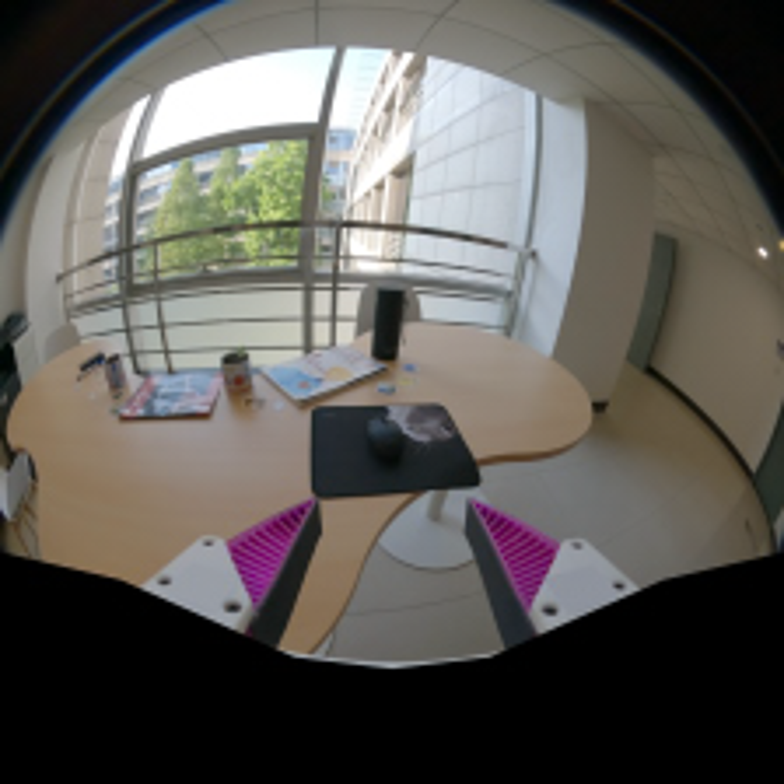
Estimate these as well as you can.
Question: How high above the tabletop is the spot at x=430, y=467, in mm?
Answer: 0

